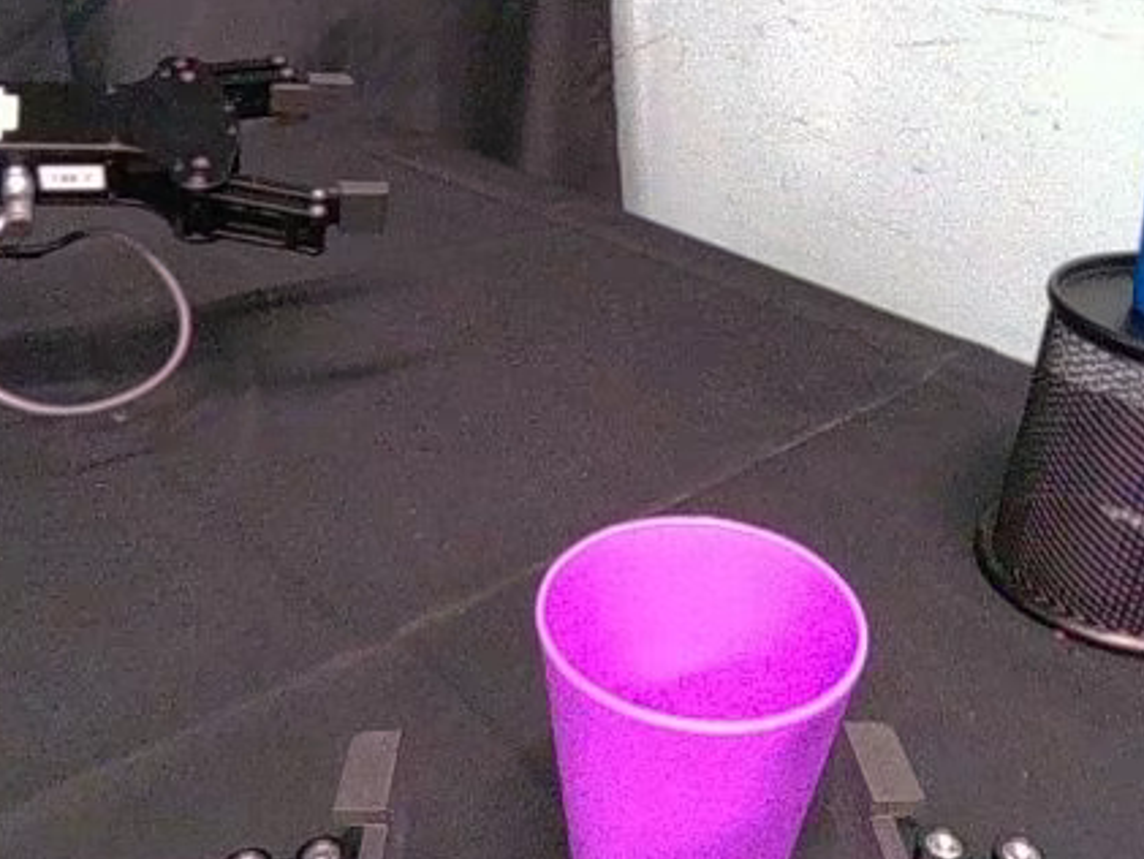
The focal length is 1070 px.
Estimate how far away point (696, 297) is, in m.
0.57
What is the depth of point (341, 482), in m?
0.40
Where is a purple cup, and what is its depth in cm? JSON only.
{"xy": [699, 640], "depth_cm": 24.3}
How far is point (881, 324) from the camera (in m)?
0.54
